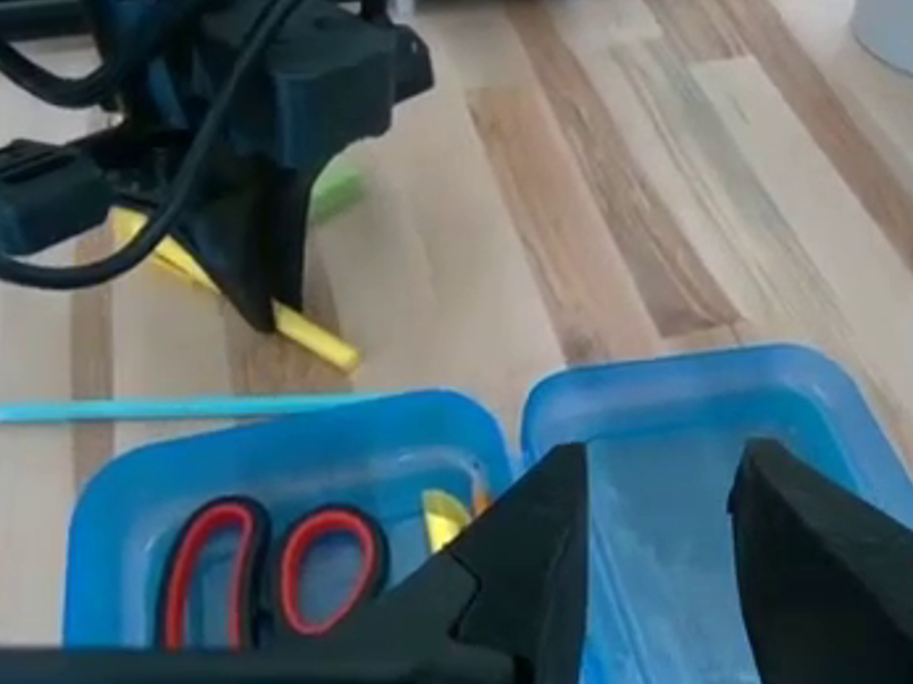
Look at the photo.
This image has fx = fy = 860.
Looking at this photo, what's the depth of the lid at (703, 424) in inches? Roughly 13.5 inches.
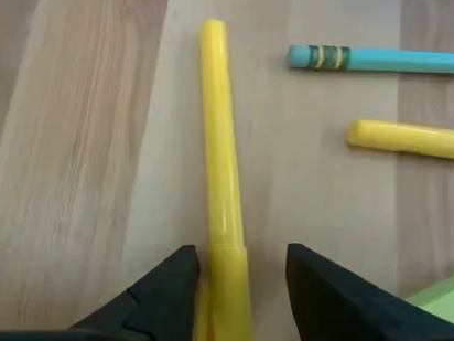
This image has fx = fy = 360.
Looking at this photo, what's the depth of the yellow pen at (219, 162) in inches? Roughly 4.4 inches.
